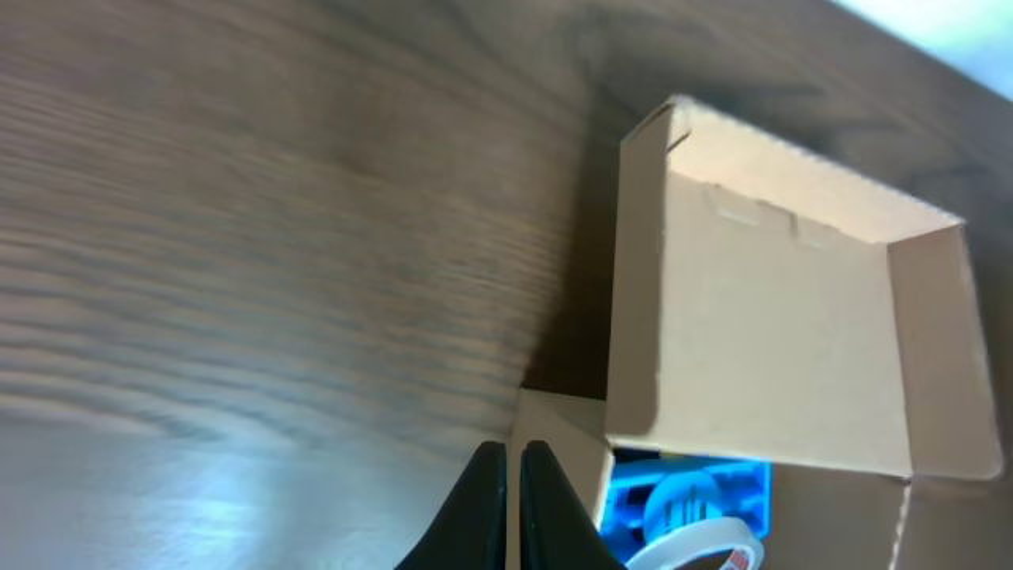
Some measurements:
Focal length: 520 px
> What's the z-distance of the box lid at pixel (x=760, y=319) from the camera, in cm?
25 cm
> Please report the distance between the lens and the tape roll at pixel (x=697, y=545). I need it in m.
0.26 m
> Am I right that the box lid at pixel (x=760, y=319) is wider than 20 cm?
No
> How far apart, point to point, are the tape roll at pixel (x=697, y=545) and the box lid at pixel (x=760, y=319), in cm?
12 cm
